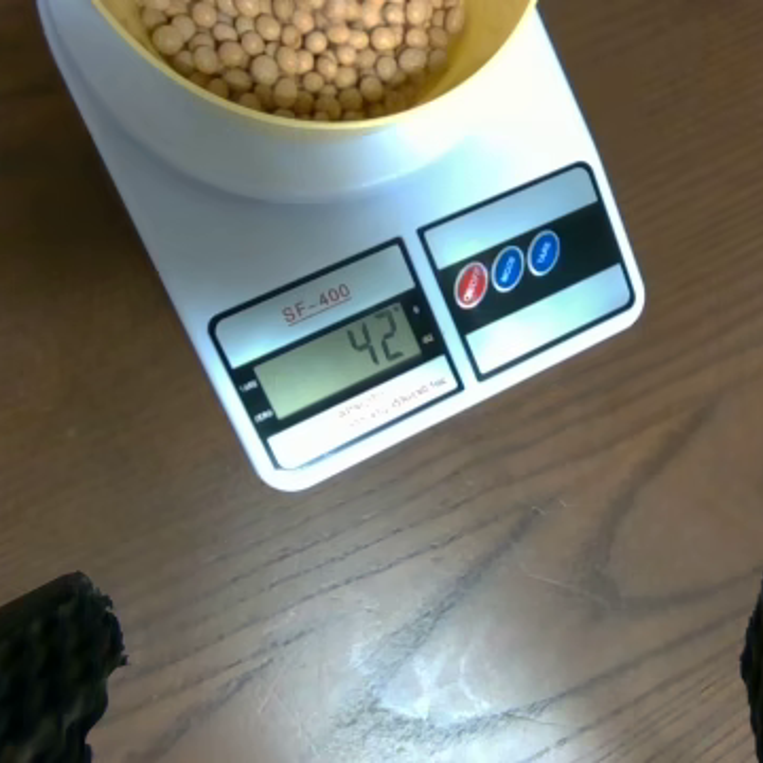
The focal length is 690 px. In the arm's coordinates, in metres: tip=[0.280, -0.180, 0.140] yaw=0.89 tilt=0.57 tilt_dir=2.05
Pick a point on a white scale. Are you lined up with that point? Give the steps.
White scale: at (376, 306)
Where the gripper would land: (326, 504)
Gap right in the image ≈ 0.012 m
Gap up in the image ≈ 0.066 m
Image right, in the arm's axes = (cos(yaw), sin(yaw)) = (cos(0.89), sin(0.89)) = (0.629, 0.777)
Image up, in the arm's axes = (-sin(yaw), cos(yaw)) = (-0.777, 0.629)
Move = gap right × image right + gap up × image up = 0.012 × (0.629, 0.777) + 0.066 × (-0.777, 0.629) = (-0.044, 0.051) m
Target = tip + move = (0.280, -0.180) + (-0.044, 0.051) = (0.236, -0.129) m
Distance to move = √((-0.044)² + 0.051²) = 0.067 m
Lined up (within 0.02 m)? 0.067 ≥ 0.02, so no
